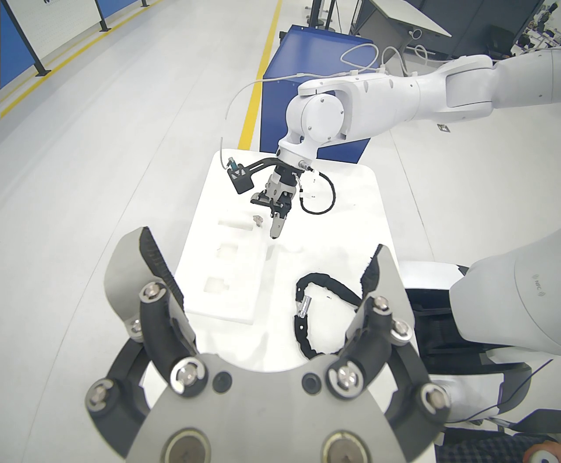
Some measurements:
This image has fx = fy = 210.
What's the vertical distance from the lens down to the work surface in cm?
51.2
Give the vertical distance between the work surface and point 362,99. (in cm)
35.4
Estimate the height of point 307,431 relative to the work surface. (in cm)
44.7
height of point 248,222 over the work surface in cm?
2.9
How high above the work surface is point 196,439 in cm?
44.5
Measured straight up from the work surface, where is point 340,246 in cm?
0.0
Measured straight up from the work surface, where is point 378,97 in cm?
35.7
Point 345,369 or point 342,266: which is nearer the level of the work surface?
point 342,266
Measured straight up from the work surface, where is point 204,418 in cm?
44.4
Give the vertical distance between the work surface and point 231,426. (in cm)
44.5
